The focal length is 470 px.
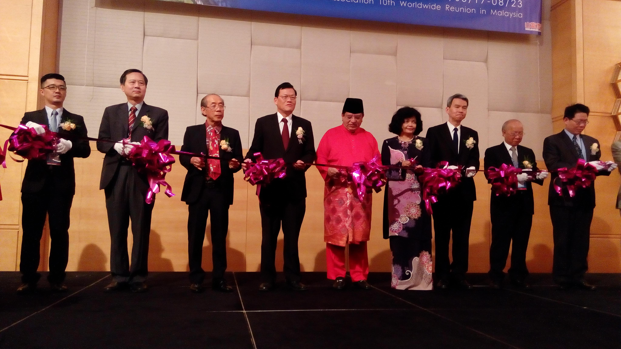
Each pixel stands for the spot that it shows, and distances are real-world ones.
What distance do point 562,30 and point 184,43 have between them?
182 inches

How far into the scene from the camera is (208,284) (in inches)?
152

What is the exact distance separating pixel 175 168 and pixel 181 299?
2.22 meters

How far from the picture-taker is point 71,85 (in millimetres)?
5074

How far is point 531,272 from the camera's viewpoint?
5.41 meters

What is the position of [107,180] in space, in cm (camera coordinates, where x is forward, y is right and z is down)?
(336, -145, 5)

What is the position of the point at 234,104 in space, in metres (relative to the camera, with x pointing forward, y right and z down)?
(5.41, -0.87, -0.80)

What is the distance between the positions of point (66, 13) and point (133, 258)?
3238mm

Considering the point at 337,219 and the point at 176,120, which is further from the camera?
the point at 176,120

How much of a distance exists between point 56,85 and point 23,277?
1.37 metres

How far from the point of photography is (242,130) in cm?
540

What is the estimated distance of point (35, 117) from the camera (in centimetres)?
337

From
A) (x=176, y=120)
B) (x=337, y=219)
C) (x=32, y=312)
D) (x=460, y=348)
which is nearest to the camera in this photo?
(x=460, y=348)

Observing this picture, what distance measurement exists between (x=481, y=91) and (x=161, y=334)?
5.02 metres

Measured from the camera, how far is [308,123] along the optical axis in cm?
383

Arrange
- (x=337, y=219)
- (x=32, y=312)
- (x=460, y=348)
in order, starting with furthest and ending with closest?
(x=337, y=219) → (x=32, y=312) → (x=460, y=348)

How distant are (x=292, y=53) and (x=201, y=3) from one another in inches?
45.4

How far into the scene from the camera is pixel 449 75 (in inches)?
231

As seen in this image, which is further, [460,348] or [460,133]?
[460,133]

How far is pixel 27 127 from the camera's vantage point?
9.68 feet

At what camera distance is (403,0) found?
559 cm

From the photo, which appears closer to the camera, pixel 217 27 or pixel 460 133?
pixel 460 133

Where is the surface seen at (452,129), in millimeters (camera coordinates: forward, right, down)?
(4035, 1215, -388)
